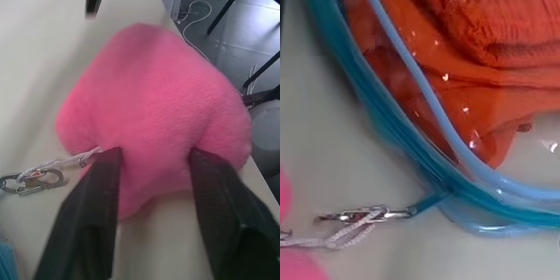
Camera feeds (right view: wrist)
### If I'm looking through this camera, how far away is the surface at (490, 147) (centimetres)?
Looks like 19.9 centimetres.

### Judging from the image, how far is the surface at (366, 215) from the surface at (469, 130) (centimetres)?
I'd say 4.9 centimetres.

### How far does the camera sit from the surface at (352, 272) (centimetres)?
Maybe 18.5 centimetres.

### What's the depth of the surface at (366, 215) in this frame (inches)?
I'd say 7.6 inches.

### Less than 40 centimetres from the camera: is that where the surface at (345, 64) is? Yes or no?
Yes.

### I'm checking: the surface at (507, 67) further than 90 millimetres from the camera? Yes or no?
Yes.

